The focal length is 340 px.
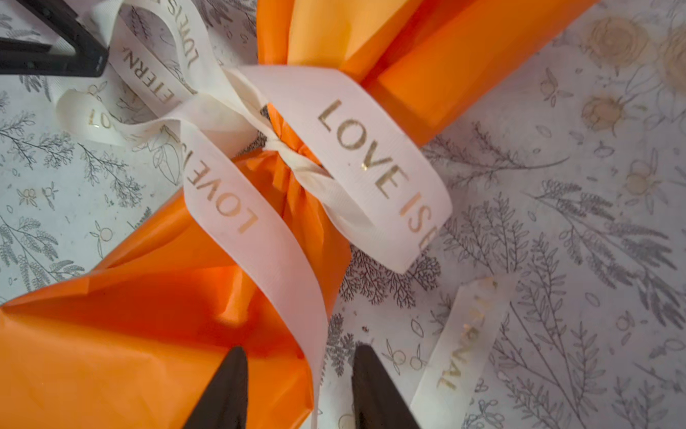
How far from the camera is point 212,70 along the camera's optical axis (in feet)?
0.476

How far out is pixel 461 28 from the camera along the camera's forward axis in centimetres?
12.6

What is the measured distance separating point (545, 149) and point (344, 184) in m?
0.146

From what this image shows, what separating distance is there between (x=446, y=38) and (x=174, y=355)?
0.151 metres

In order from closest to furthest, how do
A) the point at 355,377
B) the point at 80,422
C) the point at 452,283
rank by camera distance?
the point at 355,377, the point at 80,422, the point at 452,283

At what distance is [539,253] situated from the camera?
202 mm

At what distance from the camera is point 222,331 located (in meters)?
0.146

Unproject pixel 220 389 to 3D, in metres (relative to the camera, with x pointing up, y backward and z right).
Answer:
(-0.036, -0.079, -0.028)

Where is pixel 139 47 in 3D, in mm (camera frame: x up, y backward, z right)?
(105, -207, -137)

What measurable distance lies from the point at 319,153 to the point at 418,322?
0.127 metres

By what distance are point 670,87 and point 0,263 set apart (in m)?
0.413

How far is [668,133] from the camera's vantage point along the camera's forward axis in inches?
7.96

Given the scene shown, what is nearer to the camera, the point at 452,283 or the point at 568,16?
the point at 568,16

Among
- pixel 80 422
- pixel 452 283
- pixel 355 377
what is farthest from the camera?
pixel 452 283

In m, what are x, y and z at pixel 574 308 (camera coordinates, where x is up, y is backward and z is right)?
(-0.043, -0.202, 0.118)

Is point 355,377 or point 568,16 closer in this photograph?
point 355,377

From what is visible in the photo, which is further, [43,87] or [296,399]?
[43,87]

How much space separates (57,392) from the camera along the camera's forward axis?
4.84 inches

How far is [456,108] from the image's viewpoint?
0.135 meters

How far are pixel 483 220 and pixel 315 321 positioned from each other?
112mm

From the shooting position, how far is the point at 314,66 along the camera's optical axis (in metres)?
0.131

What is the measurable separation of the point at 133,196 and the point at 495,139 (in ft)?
0.727

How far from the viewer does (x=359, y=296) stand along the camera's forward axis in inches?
8.00
